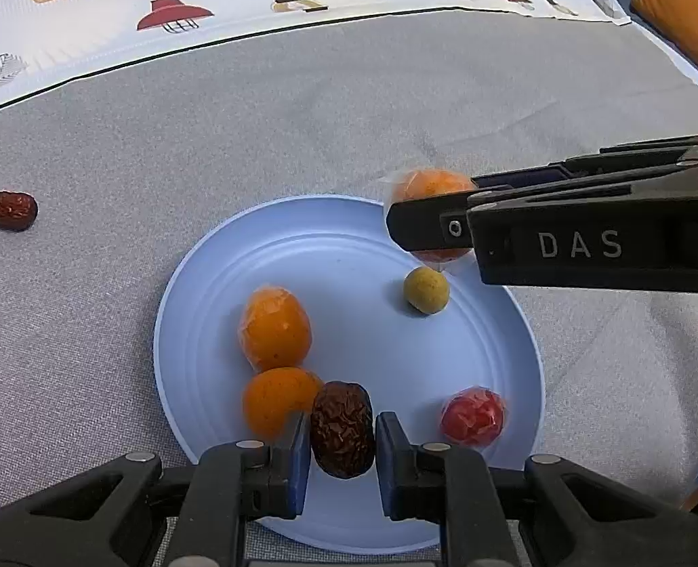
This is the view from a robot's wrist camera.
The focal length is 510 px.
Q1. Camera-to-point at (435, 505) range?
A1. About 9.4 cm.

Q2. What depth does the camera see the point at (330, 432) at?
A2. About 14.0 cm.

Q3. What's the camera's distance to the point at (403, 43)?
A3. About 48.7 cm.

Q4. Verify: the point at (692, 439) has smaller depth from the camera than the point at (110, 94). Yes or no?
A4. Yes.

